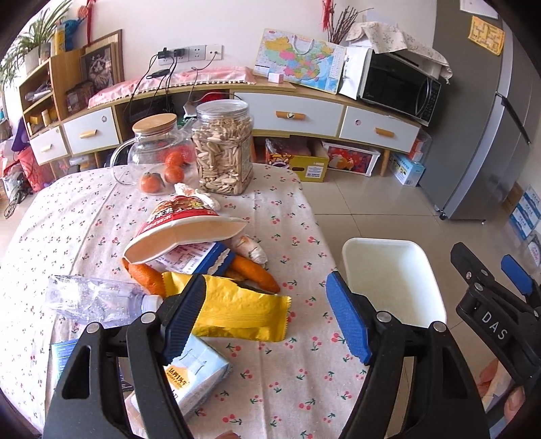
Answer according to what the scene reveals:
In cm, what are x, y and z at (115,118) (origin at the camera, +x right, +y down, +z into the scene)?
(-68.4, -47.4, 66.7)

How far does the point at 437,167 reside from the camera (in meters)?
0.88

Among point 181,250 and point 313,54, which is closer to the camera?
point 181,250

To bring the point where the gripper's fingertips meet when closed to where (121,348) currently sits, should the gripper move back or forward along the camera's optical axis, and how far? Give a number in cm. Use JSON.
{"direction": "back", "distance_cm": 7.3}

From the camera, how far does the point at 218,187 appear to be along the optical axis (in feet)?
1.16

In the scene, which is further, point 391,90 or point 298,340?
point 391,90

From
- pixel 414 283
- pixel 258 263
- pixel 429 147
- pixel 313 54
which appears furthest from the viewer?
pixel 429 147

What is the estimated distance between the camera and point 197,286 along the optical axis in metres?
0.10

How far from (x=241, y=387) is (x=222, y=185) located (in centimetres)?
30.3

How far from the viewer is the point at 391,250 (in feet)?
1.30

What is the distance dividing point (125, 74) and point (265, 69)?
0.78 meters

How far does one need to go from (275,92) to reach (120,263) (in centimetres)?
78.9

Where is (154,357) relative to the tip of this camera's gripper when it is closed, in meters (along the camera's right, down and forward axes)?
(-0.037, 0.010, -0.079)

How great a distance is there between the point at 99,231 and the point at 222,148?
0.846 ft

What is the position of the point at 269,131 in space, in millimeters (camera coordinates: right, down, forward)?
(14, -399, 846)

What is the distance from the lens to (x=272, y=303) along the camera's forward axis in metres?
0.19

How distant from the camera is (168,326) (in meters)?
0.07

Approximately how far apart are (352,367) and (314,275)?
0.442ft

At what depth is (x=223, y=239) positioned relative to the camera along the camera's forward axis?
242 millimetres

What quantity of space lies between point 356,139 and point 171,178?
87.7cm

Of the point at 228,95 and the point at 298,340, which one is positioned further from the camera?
the point at 228,95

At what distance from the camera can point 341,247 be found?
2.343 ft

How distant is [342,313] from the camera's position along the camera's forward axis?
87 millimetres

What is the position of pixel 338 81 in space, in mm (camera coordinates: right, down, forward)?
(350, -686, 792)

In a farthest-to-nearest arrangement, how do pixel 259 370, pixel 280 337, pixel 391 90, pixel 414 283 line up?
pixel 391 90 > pixel 414 283 > pixel 280 337 > pixel 259 370

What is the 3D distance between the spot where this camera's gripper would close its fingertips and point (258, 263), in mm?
124

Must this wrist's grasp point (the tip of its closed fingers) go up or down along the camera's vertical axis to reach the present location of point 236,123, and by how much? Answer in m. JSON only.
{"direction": "up", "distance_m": 0.185}
